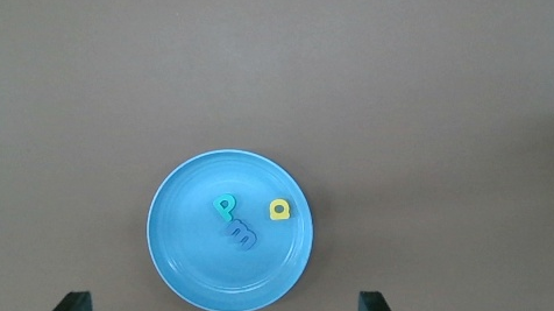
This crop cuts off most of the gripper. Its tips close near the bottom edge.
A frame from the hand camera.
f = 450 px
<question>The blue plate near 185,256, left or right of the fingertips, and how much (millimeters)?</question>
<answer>left by 76 millimeters</answer>
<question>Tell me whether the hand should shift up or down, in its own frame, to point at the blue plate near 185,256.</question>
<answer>down</answer>
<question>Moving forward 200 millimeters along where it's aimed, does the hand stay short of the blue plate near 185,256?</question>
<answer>yes</answer>
